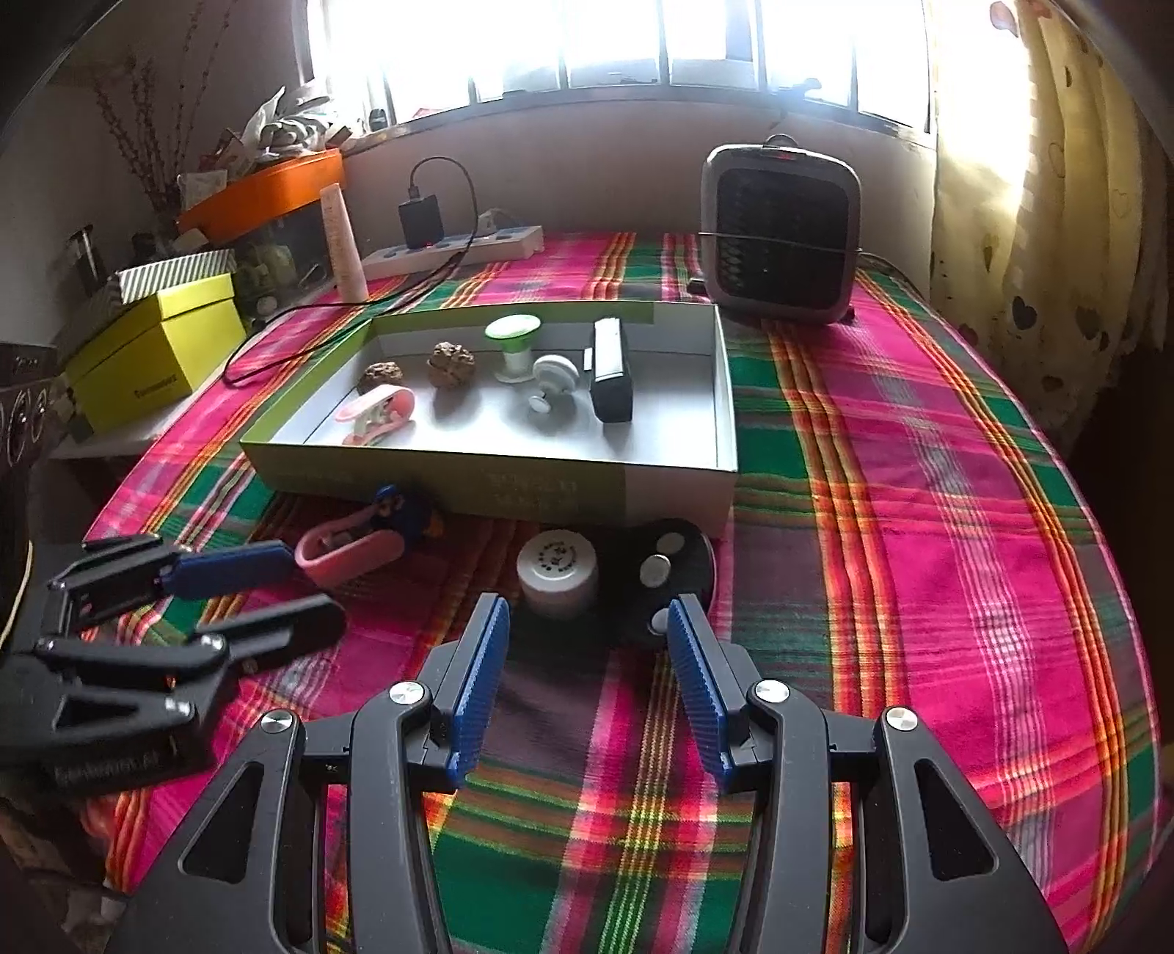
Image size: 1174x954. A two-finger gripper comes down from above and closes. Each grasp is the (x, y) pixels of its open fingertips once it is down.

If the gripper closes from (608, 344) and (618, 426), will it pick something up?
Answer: No

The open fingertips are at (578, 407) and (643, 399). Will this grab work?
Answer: Yes

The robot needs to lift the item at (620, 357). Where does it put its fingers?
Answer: [[572, 374], [642, 369]]

